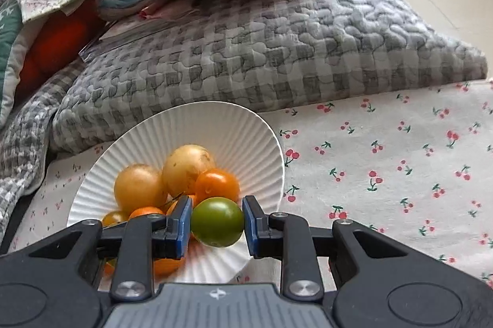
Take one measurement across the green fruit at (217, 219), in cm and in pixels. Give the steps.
Physical span: about 2.3 cm
Edge pixels: (216, 246), (218, 197)
Span in pixels = sqrt((218 - 216)^2 + (246 - 197)^2) = 49 px
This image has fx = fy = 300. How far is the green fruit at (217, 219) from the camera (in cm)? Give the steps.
Distance from the camera = focal length * physical span / span in pixels = 300 * 2.3 / 49 = 14.1 cm
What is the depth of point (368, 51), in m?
0.252
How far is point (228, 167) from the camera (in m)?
0.254
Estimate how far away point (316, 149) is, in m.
0.250
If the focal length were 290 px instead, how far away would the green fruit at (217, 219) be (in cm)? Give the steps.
Distance from the camera = focal length * physical span / span in pixels = 290 * 2.3 / 49 = 13.6 cm
